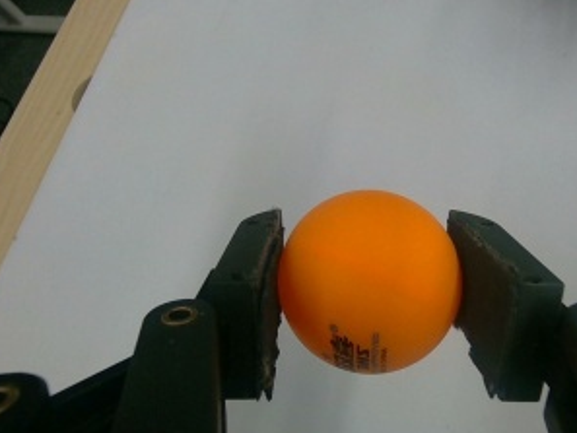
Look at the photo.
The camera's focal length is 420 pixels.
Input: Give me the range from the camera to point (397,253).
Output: 0.072 metres
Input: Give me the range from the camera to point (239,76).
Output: 0.350 metres
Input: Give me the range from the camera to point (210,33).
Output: 0.379 metres
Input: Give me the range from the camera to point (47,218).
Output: 0.351 metres
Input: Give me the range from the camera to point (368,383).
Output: 0.232 metres
